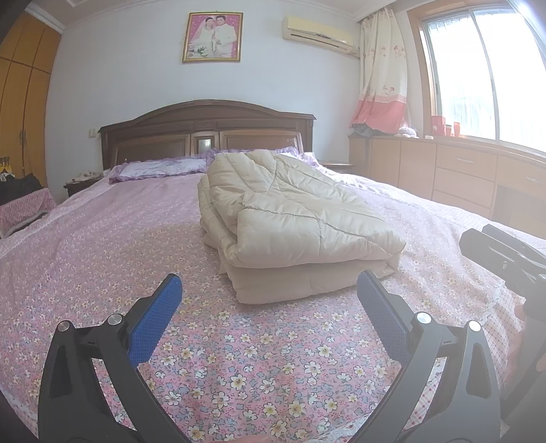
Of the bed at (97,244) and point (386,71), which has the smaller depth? the bed at (97,244)
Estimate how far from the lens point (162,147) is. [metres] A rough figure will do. approximately 1.6 m
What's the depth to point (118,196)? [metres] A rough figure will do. approximately 0.7 m
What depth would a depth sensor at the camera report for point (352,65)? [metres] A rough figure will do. approximately 1.9 m
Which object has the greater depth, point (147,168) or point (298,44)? point (298,44)
